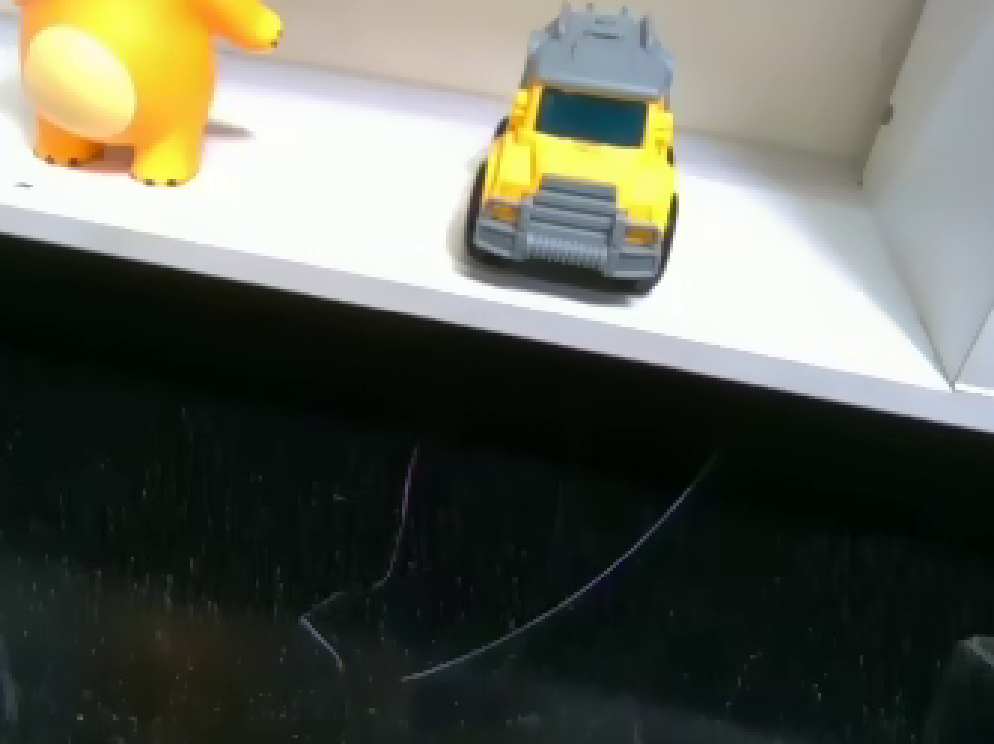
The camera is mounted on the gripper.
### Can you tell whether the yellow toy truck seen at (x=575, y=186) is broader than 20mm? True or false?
True

